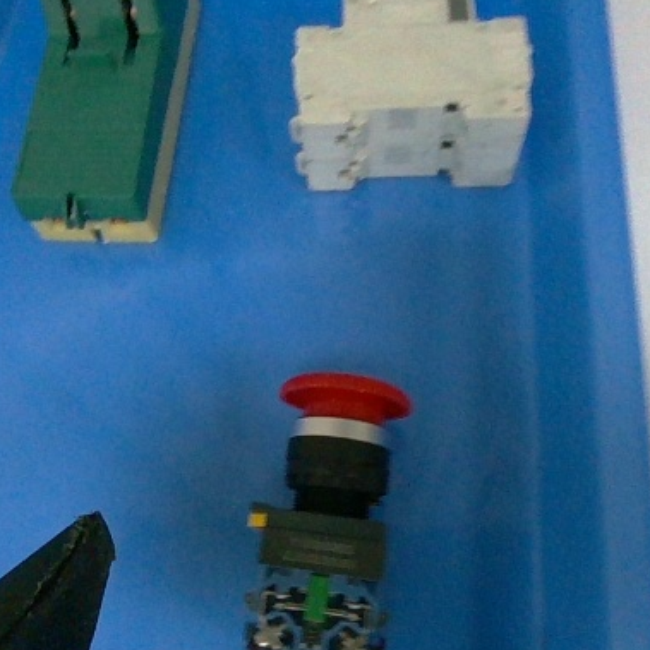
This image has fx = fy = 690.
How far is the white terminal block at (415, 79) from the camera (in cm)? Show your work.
True size: about 7.7 cm
Endpoints: (294, 83), (532, 76)
Size in pixels = sqrt((532 - 294)^2 + (83 - 76)^2) = 238 px
Depth = focal length * true size / size in pixels = 690 * 7.7 / 238 = 22.3 cm
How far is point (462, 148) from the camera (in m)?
0.231
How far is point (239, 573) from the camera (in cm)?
20.1
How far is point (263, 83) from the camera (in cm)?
27.3
